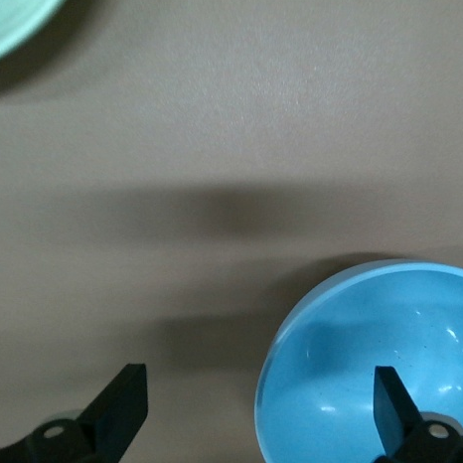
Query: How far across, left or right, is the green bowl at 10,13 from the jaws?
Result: left 10.8cm
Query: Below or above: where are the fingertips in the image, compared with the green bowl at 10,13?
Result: below
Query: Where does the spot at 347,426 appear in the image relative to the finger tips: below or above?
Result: below
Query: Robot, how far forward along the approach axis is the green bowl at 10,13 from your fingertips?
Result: 1.3cm
